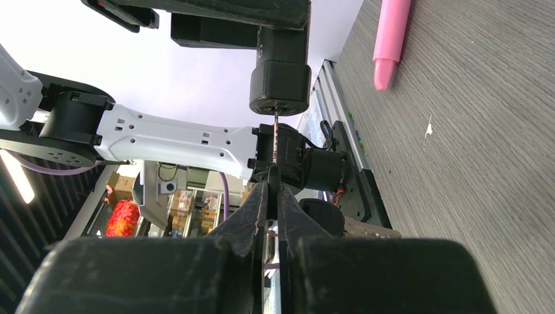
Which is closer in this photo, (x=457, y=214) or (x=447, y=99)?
(x=457, y=214)

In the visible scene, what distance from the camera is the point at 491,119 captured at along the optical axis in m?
0.22

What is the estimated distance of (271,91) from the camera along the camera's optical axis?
4.75 inches

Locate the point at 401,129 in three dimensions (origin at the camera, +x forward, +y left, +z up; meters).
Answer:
(0.324, -0.141, 0.033)

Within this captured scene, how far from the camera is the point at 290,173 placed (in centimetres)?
37.8

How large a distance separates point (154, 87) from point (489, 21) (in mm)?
658

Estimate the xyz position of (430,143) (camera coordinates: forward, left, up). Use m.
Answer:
(0.275, -0.148, 0.014)

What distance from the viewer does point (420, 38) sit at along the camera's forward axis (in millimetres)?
318

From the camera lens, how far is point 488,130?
0.22 meters

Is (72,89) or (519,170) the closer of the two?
(519,170)

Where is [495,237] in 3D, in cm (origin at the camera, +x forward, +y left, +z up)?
(19.7, -15.2, -5.6)

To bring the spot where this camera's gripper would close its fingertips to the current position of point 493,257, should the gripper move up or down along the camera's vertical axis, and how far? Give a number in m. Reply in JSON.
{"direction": "down", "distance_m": 0.053}

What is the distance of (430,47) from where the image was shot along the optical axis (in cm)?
29.9

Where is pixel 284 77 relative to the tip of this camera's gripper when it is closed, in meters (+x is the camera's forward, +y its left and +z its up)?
(-0.028, -0.005, 0.052)

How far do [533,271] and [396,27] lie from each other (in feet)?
0.92

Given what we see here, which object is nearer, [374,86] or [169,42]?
[374,86]

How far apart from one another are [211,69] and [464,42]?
20.47 inches

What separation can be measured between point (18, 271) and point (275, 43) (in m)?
4.29

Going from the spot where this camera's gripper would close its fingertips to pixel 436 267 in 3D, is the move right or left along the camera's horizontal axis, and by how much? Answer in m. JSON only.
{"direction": "right", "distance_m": 0.021}

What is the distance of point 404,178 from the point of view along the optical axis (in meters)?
0.30

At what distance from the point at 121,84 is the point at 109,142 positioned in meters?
0.41

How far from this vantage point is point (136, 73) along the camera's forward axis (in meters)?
0.66

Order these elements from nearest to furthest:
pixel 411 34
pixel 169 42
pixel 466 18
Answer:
pixel 466 18 < pixel 411 34 < pixel 169 42

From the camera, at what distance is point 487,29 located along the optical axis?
0.23 metres

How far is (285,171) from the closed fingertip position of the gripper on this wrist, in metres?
0.22

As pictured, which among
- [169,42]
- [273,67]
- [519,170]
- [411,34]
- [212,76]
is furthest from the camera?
[212,76]

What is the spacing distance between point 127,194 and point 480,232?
4450mm
